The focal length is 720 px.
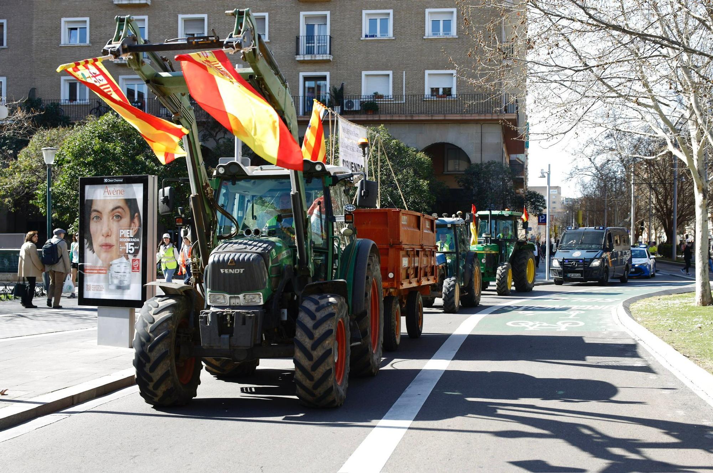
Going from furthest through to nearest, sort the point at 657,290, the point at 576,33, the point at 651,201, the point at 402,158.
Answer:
1. the point at 651,201
2. the point at 402,158
3. the point at 657,290
4. the point at 576,33

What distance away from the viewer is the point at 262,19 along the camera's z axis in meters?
41.6

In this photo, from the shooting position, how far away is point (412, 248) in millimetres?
12359

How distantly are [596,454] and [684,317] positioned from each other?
1054 cm

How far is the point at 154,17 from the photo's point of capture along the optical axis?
41.6 m

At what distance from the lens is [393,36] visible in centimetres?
4066

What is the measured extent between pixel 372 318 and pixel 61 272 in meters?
11.2

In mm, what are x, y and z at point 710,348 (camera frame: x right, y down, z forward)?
(5114, 1620, 10461)

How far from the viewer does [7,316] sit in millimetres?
15570

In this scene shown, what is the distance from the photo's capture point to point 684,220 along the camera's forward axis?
219 ft

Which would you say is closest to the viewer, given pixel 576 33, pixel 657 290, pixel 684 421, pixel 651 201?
pixel 684 421

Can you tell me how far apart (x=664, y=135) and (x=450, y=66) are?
78.4 ft

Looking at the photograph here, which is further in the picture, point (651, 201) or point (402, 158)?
point (651, 201)

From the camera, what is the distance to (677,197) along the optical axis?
63.9 m

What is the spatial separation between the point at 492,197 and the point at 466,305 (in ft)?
67.5

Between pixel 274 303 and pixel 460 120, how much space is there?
3467 cm

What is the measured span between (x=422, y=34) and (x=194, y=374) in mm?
35692

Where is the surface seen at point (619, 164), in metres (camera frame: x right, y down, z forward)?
(16.57, -4.54, 45.56)

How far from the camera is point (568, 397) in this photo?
306 inches

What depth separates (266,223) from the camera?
7.96m

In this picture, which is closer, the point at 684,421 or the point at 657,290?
the point at 684,421

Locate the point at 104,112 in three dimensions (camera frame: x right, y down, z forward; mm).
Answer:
(-14365, -7066, 41281)

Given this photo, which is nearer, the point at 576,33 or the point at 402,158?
the point at 576,33
